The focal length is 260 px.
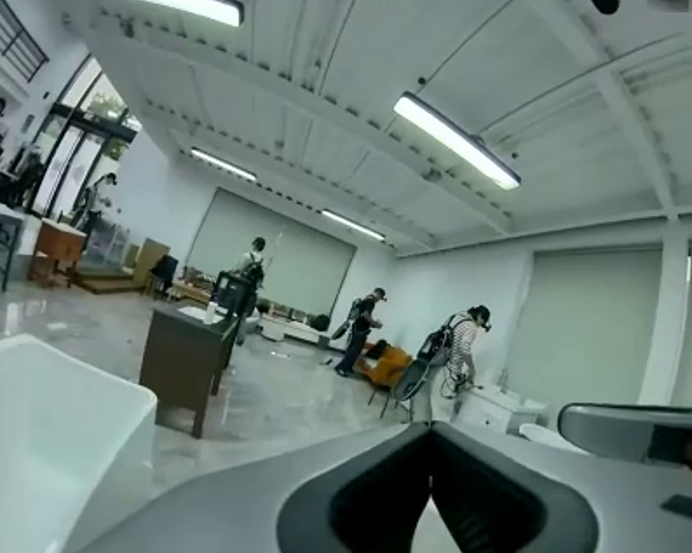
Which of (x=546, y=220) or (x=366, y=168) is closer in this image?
(x=546, y=220)

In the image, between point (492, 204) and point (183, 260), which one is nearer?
point (492, 204)

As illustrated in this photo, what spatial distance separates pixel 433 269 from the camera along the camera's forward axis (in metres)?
4.646

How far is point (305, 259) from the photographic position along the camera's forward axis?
17.337ft

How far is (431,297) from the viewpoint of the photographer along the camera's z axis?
4.397 metres

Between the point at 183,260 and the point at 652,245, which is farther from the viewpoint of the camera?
the point at 183,260

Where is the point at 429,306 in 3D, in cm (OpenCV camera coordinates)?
(141.6, 51.2, 434.9)

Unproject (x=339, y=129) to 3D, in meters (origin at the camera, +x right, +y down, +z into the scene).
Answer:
(-0.126, -1.434, 2.496)

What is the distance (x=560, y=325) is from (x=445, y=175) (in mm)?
2098

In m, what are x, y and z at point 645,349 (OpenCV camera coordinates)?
(2.423, 0.607, 1.222)

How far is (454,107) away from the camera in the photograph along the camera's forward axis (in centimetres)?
180.0

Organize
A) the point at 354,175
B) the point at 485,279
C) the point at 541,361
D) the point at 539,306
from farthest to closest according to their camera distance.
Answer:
the point at 354,175 > the point at 485,279 > the point at 539,306 > the point at 541,361

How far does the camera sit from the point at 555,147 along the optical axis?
1.579 m

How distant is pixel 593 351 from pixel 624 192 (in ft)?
5.117

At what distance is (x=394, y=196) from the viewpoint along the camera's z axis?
3.814 metres

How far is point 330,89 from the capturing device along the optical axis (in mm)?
2261

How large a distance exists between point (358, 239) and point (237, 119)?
2901mm

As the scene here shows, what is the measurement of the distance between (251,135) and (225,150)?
60.9 cm

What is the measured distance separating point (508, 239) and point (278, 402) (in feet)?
11.468

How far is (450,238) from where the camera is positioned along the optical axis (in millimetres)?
4170

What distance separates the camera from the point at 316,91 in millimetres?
2326

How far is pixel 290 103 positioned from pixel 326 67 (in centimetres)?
52.3

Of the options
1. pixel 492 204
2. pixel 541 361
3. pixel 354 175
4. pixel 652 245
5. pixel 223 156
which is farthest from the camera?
pixel 223 156
